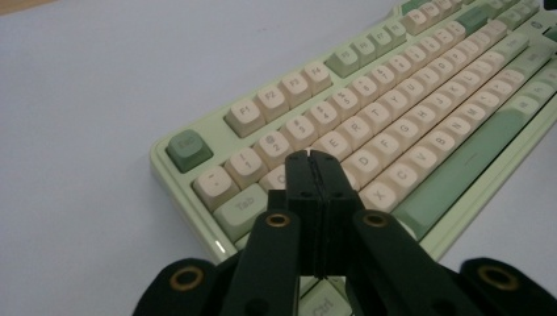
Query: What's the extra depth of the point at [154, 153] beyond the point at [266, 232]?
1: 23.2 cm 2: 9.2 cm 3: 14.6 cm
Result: 2: 9.2 cm
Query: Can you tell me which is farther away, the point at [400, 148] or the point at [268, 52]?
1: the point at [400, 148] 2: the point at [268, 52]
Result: 2: the point at [268, 52]
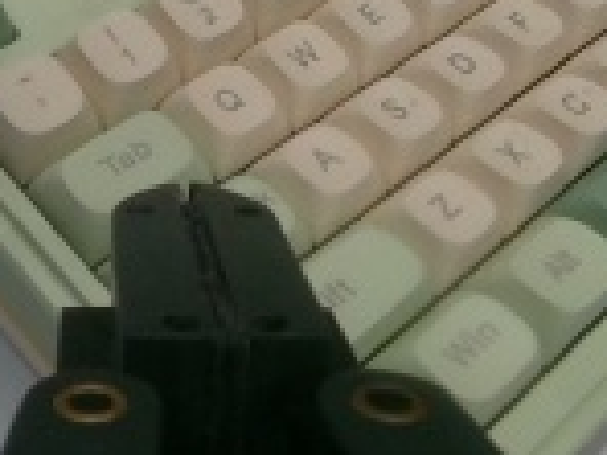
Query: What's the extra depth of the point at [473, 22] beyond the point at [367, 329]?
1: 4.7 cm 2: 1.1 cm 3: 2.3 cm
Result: 1: 4.7 cm
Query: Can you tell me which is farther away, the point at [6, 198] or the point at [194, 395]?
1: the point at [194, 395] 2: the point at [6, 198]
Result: 2: the point at [6, 198]
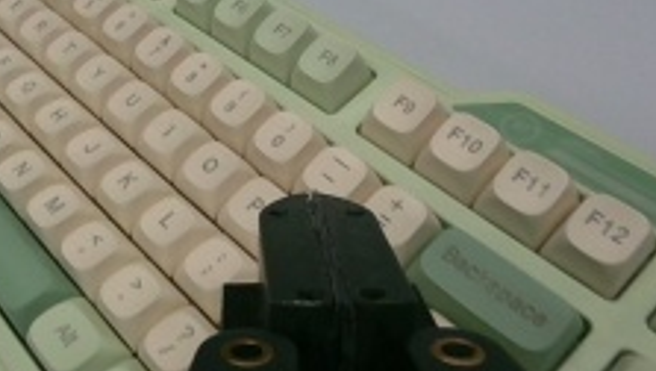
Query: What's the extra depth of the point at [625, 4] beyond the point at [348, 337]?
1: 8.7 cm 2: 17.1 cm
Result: 2: 17.1 cm
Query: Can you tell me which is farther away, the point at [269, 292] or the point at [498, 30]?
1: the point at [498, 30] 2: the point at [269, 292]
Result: 1: the point at [498, 30]
